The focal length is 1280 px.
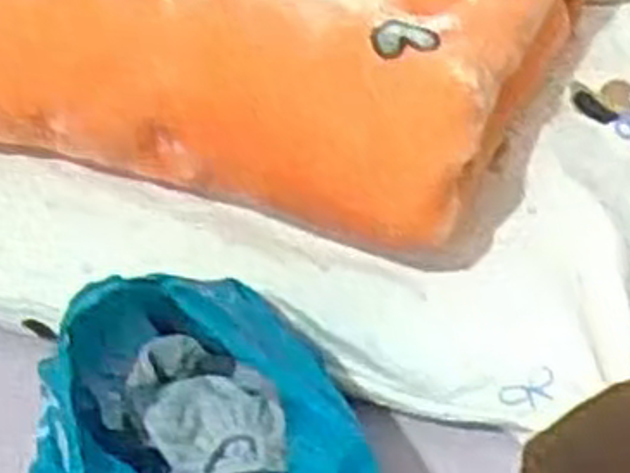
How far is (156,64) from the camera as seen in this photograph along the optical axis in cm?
74.9

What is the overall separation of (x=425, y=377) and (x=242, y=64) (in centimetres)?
22.4

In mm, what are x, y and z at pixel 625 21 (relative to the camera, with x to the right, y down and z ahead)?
(231, -160, 947)

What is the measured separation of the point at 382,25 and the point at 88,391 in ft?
0.888

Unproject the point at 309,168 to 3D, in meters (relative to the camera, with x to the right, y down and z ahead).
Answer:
(-0.003, -0.041, 0.766)

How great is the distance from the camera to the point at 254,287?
0.808m

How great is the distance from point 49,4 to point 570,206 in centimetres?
35.2

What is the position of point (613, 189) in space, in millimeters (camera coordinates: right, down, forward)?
(200, -32, 855)

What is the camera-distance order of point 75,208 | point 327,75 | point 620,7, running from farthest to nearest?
1. point 620,7
2. point 75,208
3. point 327,75

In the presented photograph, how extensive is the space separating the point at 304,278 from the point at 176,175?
10.3cm

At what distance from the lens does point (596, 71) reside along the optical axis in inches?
34.64

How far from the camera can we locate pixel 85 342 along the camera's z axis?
692 millimetres

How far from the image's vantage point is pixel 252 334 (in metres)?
0.739

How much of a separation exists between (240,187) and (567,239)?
0.692 feet

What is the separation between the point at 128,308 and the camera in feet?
2.260

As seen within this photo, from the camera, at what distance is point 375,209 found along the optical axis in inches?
30.14

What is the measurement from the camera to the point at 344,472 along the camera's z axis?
0.755 m

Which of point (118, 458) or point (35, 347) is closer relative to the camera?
point (118, 458)

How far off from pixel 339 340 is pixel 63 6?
0.263 m

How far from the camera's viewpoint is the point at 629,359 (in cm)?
79.7

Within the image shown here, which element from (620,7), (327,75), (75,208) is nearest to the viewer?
(327,75)

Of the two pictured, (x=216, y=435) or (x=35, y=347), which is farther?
(x=35, y=347)

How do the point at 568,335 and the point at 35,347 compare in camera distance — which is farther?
the point at 35,347
